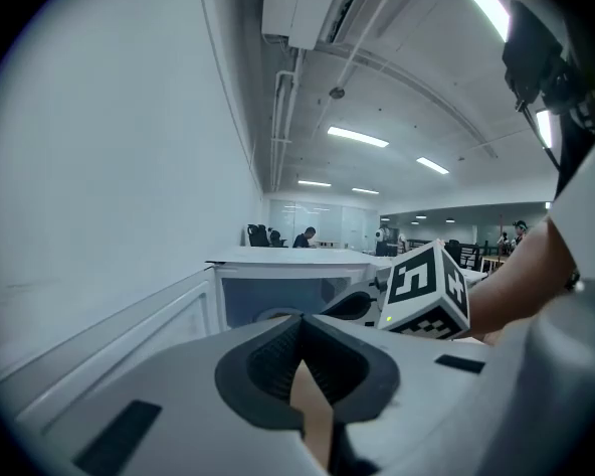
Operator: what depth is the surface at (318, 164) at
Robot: The surface at (318, 164) sits about 5.01 metres away.
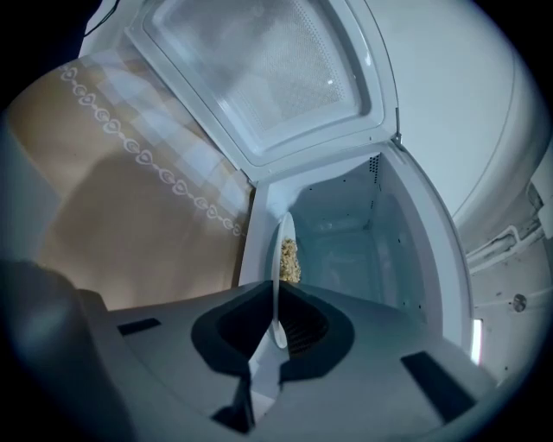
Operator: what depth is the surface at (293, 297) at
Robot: The surface at (293, 297) sits about 0.08 metres away.
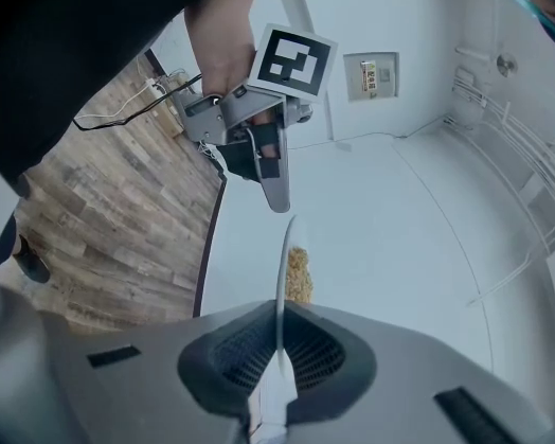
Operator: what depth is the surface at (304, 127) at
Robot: The surface at (304, 127) sits about 1.46 metres away.
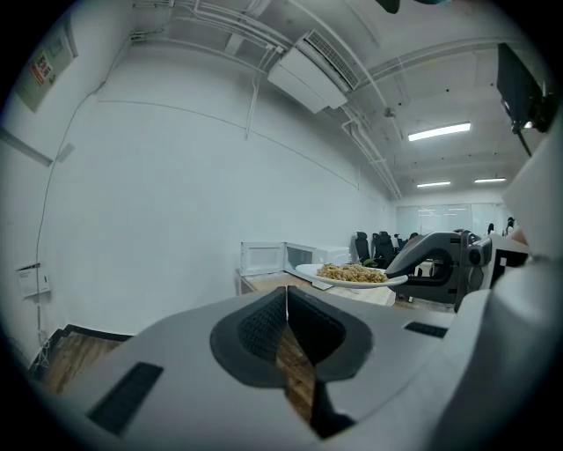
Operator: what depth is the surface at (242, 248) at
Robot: The surface at (242, 248) sits about 0.91 metres away.
